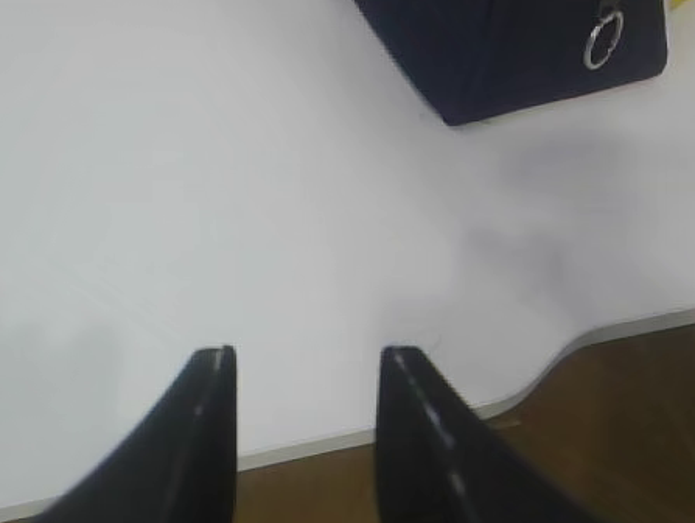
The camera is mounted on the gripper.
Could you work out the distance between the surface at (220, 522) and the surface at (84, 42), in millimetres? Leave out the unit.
467
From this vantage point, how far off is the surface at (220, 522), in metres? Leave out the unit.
0.105
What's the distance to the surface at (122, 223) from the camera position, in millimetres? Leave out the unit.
423
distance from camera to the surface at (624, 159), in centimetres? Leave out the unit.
44.5
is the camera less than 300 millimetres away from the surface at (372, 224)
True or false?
False.
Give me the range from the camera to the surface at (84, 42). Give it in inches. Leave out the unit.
19.8
